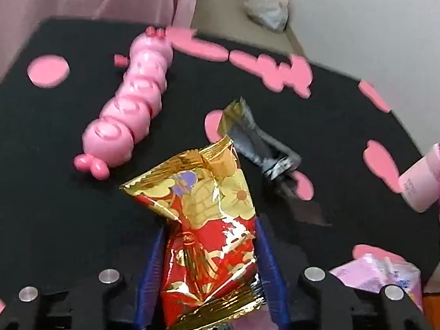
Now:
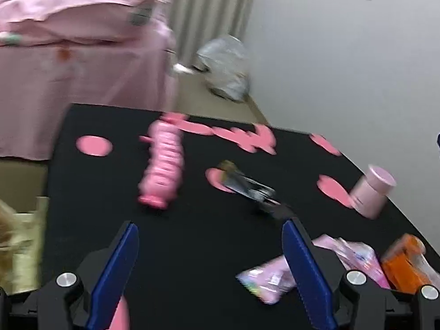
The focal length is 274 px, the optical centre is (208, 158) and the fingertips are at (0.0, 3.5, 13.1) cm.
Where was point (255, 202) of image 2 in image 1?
[270, 178]
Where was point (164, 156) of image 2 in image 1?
[132, 89]
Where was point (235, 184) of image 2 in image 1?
[244, 142]
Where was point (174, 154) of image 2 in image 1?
[148, 85]
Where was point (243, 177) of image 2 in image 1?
[257, 132]
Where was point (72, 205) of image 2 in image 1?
out of view
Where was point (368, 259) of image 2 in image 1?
[410, 287]
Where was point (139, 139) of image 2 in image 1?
[114, 59]
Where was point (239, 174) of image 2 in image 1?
[251, 126]
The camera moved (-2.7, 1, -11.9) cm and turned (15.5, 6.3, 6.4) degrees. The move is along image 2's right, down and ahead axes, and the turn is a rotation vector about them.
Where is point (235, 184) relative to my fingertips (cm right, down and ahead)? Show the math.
Same point in image 1: (244, 142)
Lens distortion: small
With the camera's turn undone = (244, 142) rotated by (-15.5, -6.3, -6.4) degrees = (216, 214)
Parallax in y = 214 − 184 = 30 px
Pixels from centre = 214 − 158 = 56 px
Depth = (focal length × move down − pixels from centre × move ahead) ÷ parallax = (274 × 1 − 56 × (-11.9)) ÷ 30 = (274 − (-666.4)) ÷ 30 = 940.4 ÷ 30 = 31.3 cm
Right of the camera = (x − centre x) × depth ÷ focal length = (235 − 208) × 31.3 ÷ 274 = 3.1 cm
Down from the camera = (y − centre y) × depth ÷ focal length = (184 − 158) × 31.3 ÷ 274 = 3.0 cm
From the fingertips = (right, down, depth) − fingertips = (3.1, 3.0, 31.3) − (0.0, 3.5, 13.1) = (3.1, -0.5, 18.2) cm
If I closed now, would that point be between the fingertips? no
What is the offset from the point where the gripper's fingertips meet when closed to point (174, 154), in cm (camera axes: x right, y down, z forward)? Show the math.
Same point in image 1: (148, 85)
Lens distortion: small
With the camera's turn undone = (148, 85) rotated by (-15.5, -6.3, -6.4) degrees = (114, 168)
Parallax in x = 114 − 174 = -60 px
Pixels from centre = 114 − 208 = -94 px
Depth = (focal length × move right − pixels from centre × move ahead) ÷ parallax = (274 × (-2.7) − (-94) × (-11.9)) ÷ (-60) = (-739.8 − 1118.6) ÷ (-60) = -1858.4 ÷ (-60) = 31.0 cm
Right of the camera = (x − centre x) × depth ÷ focal length = (174 − 208) × 31.0 ÷ 274 = -3.8 cm
Down from the camera = (y − centre y) × depth ÷ focal length = (154 − 158) × 31.0 ÷ 274 = -0.5 cm
From the fingertips = (right, down, depth) − fingertips = (-3.8, -0.5, 31.0) − (0.0, 3.5, 13.1) = (-3.8, -4.0, 17.9) cm
If I closed now, would that point be between the fingertips? no
